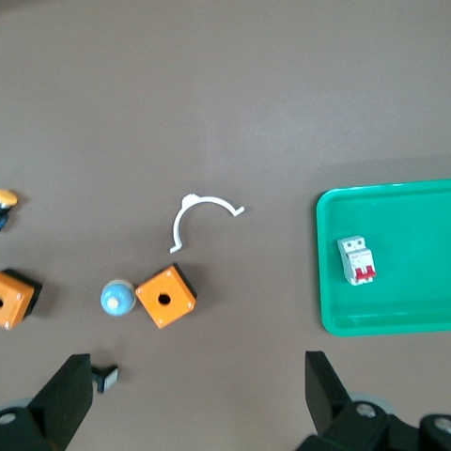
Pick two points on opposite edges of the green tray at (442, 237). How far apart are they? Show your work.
Real span ≈ 26.3 cm
Opposite edges: (415, 183), (423, 331)
Apparent span = √((423 - 415)² + (331 - 183)²) = 148 px
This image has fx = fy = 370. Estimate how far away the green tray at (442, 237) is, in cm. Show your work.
Depth = focal length · real span / apparent span = 370 · 26.3 / 148 = 65.8 cm
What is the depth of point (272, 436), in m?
0.71
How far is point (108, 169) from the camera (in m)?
0.65
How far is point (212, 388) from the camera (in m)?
0.70
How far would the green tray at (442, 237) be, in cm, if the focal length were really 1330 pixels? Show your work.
Depth = focal length · real span / apparent span = 1330 · 26.3 / 148 = 236.3 cm
